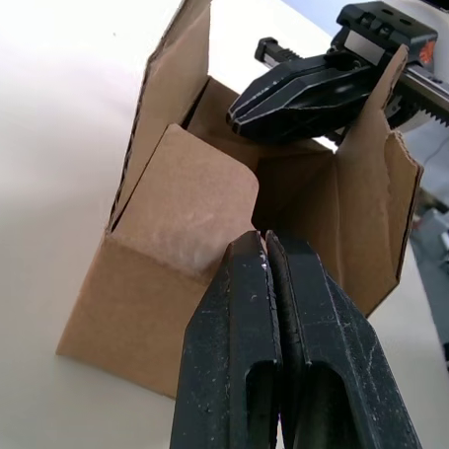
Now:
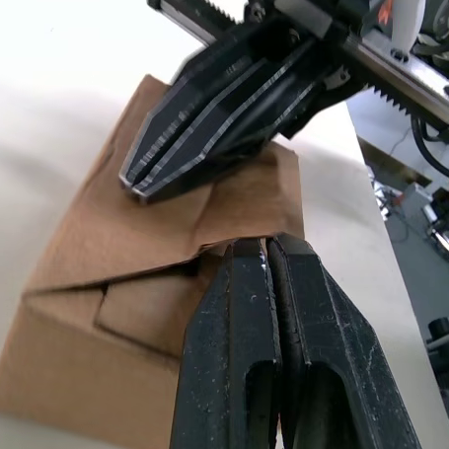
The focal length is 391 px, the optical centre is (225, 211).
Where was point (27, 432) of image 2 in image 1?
[89, 382]
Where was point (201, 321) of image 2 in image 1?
on the gripper
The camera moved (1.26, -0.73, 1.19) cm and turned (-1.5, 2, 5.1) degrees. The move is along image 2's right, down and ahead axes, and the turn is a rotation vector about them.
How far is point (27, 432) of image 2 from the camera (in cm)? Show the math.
In image 1: (89, 382)
Lens distortion: small
With the camera's turn undone = (89, 382) rotated by (1.5, -2, -5.1) degrees = (91, 384)
Parallax in x = 91 - 27 = 64 px
Pixels from centre = 91 - 225 = -134 px
Depth = (focal length * move right - pixels from centre * move ahead) / parallax = (391 * 1.26 - (-134) * 1.19) / 64 = (492.66 - (-159.46)) / 64 = 652.12 / 64 = 10.2 cm
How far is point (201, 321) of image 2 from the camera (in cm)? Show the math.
In image 1: it moves with the camera, so can't triangulate
Estimated depth: about 6.7 cm
